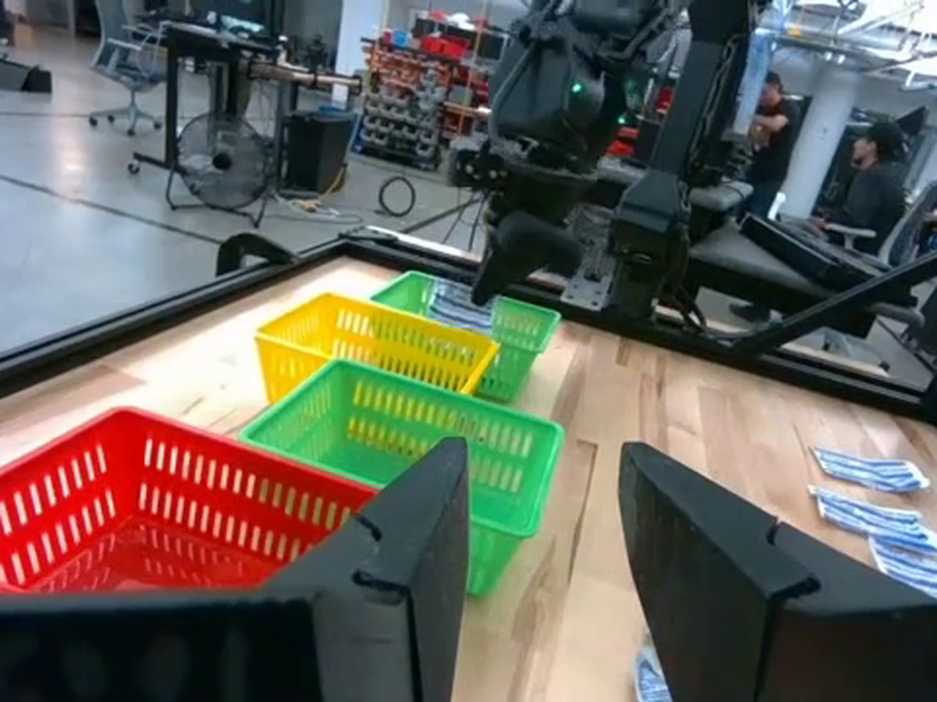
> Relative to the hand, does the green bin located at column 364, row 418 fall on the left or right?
left
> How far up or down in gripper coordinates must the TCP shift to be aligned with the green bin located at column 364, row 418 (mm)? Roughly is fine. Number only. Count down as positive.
127
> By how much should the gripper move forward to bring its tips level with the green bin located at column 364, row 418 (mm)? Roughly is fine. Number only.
286
